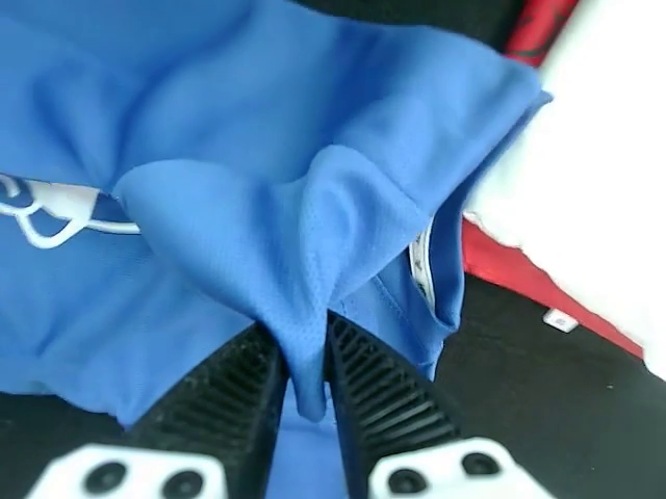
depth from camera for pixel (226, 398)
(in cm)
around 9.4 centimetres
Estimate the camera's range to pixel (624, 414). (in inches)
around 10.2 inches
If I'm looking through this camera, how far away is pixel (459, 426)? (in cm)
around 8.7 centimetres
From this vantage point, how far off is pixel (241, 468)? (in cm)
around 8.0 centimetres
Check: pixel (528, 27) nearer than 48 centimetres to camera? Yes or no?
yes
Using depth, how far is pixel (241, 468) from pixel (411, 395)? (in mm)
around 35 millimetres
